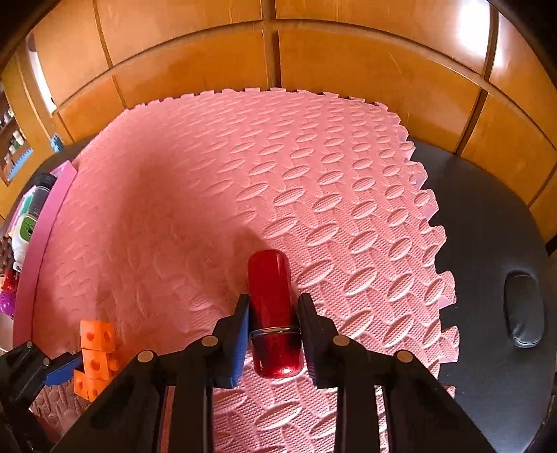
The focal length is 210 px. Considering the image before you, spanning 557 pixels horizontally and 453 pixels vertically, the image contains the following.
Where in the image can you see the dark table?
(487, 244)

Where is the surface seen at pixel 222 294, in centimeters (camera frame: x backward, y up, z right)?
(-13.2, -3.3, -3.3)

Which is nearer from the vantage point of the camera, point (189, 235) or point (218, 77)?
point (189, 235)

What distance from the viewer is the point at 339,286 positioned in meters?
0.131

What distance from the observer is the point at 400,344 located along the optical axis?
0.355 ft

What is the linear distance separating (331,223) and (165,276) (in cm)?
12.8

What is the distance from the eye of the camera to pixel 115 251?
151mm

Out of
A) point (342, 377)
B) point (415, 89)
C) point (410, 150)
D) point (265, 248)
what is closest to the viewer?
point (342, 377)

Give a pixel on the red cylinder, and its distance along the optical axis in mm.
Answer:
[270,289], 111 mm

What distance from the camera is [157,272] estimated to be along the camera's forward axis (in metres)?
0.141

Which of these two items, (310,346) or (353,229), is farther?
(353,229)

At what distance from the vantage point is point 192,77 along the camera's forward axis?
298 millimetres

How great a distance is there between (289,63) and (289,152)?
21.4cm

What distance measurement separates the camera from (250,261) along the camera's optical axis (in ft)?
0.413

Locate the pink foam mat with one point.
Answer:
(216, 195)

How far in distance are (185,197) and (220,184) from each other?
0.034 metres

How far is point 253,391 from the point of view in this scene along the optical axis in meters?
0.100

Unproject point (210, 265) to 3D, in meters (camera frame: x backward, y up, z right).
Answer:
(-0.143, -0.015, -0.044)

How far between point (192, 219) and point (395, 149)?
23.3 centimetres

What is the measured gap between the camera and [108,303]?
0.127 metres
